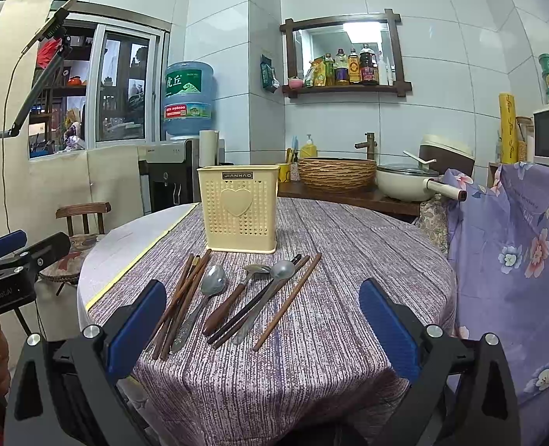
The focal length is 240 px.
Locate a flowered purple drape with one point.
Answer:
(514, 241)

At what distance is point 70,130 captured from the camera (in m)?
2.080

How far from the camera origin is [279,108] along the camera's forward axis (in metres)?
1.342

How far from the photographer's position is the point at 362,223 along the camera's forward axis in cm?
61.3

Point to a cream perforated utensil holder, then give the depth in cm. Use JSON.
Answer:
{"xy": [237, 210], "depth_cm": 41.9}

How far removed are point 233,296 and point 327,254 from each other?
0.210 meters

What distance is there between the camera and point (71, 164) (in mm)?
759

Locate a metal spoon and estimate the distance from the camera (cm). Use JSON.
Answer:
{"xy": [211, 282], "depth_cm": 30.9}

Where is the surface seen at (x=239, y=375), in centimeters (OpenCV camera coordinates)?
(-2.9, 13.6, 18.1)

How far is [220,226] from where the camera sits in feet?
1.425

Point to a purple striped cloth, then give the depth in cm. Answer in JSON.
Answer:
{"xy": [339, 257], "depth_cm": 42.2}

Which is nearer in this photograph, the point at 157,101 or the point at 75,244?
the point at 75,244

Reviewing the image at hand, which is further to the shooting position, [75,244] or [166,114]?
[166,114]

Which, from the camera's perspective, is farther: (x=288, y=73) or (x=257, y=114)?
(x=288, y=73)

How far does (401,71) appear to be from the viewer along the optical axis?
3.262ft

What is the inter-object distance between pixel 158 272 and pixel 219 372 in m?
0.228

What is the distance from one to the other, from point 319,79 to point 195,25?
0.870m

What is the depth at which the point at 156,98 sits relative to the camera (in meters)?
1.127

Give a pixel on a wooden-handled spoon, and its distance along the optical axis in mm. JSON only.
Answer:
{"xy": [220, 315], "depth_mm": 257}

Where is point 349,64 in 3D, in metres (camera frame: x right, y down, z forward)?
(0.431, -0.867, 1.072)

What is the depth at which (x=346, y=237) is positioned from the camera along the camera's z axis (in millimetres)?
518

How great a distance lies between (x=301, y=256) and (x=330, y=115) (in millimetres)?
1143
